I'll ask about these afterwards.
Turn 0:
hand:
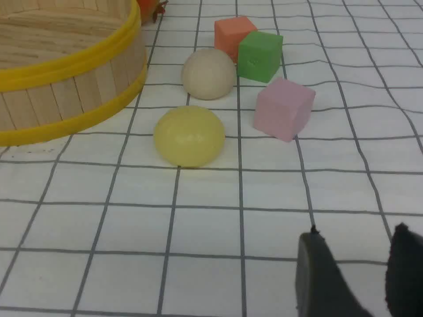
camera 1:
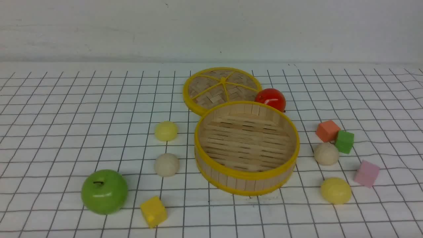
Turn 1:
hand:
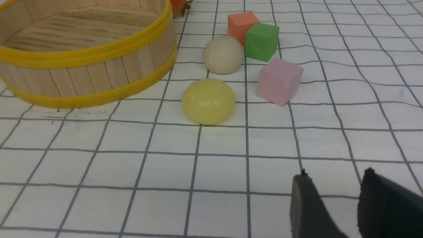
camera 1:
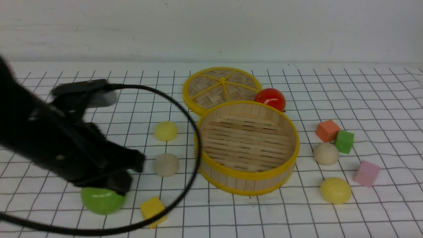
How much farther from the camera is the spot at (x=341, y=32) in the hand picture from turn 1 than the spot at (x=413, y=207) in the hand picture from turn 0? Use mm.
158
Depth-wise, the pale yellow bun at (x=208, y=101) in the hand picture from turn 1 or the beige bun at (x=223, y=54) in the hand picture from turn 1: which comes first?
pale yellow bun
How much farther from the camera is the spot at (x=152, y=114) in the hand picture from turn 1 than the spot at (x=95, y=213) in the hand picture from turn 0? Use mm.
47
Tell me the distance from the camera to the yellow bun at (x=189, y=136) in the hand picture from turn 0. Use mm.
287
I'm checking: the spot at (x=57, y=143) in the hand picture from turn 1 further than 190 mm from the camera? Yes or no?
yes
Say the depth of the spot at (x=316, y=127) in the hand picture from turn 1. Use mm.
298
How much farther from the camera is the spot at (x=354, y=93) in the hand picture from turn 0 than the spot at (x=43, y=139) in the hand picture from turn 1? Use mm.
73
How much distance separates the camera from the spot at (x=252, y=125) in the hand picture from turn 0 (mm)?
343
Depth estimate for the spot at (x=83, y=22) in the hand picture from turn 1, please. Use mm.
417
